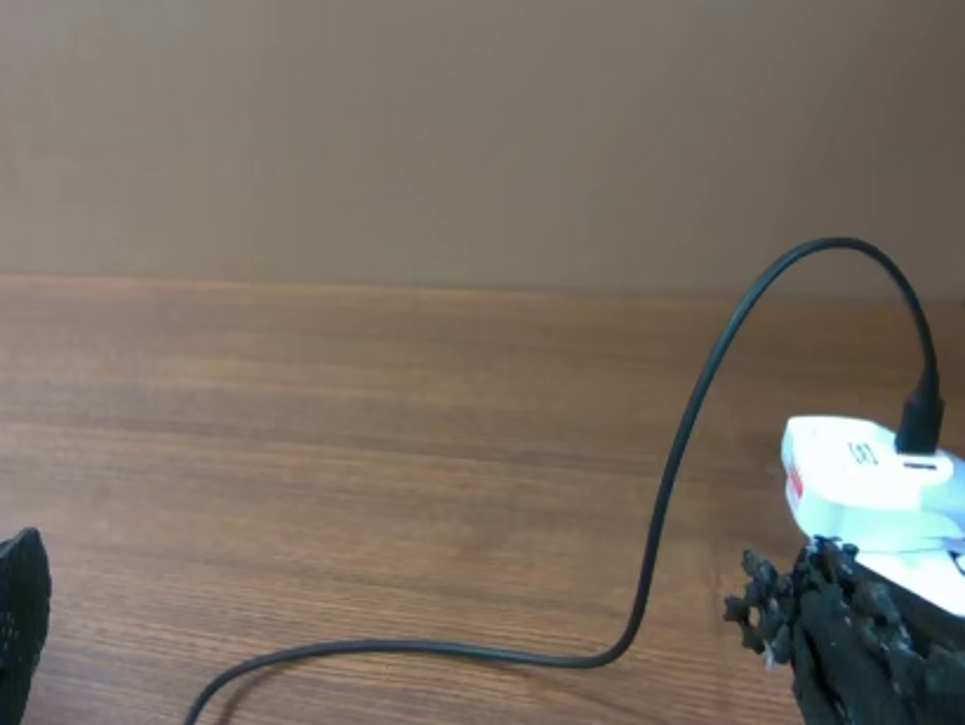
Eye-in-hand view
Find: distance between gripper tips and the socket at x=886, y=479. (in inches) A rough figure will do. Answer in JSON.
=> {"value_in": 11}
